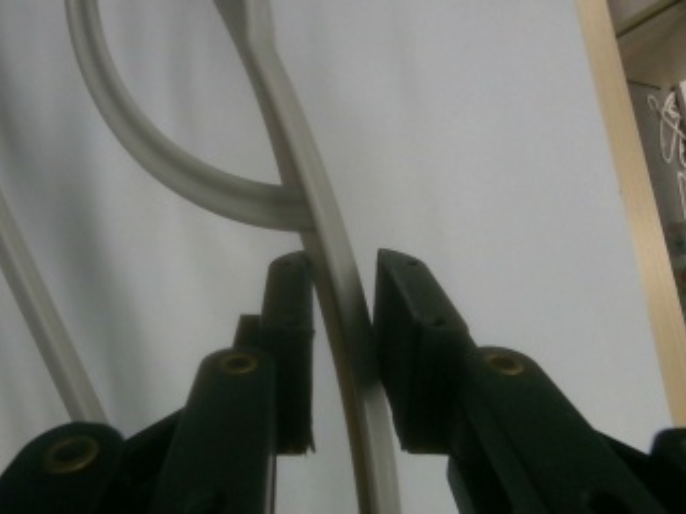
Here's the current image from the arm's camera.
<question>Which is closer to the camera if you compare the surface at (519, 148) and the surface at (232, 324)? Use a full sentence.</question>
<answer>Of the surface at (519, 148) and the surface at (232, 324), the camera is closer to the surface at (232, 324).</answer>
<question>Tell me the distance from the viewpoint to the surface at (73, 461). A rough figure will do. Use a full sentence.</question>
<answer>The z-distance from the camera to the surface at (73, 461) is 51 millimetres.</answer>
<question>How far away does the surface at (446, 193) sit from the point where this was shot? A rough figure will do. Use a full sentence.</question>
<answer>In this image, the depth of the surface at (446, 193) is roughly 294 millimetres.</answer>
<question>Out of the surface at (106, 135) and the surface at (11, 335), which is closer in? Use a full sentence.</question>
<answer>Between the surface at (106, 135) and the surface at (11, 335), the lens is nearest to the surface at (11, 335).</answer>
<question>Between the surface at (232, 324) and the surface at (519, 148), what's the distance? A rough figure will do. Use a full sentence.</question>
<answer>The real-world distance between the surface at (232, 324) and the surface at (519, 148) is approximately 245 millimetres.</answer>
